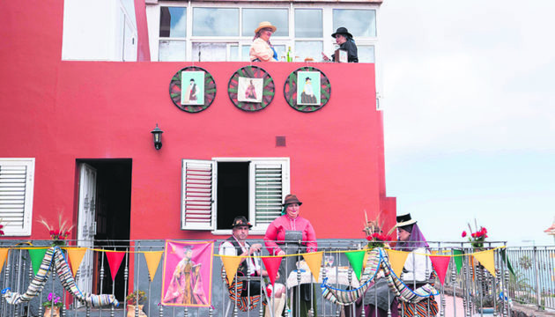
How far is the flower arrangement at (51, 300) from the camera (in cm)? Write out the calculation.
Edges: (42, 303), (62, 303)
Actual size ≈ 30.6 cm
Size in the image = 62 − 42 = 20 px
Focal length ≈ 560 px
Distance = focal length × actual size ÷ size in the image = 560 × 30.6 ÷ 20 = 856.8 cm
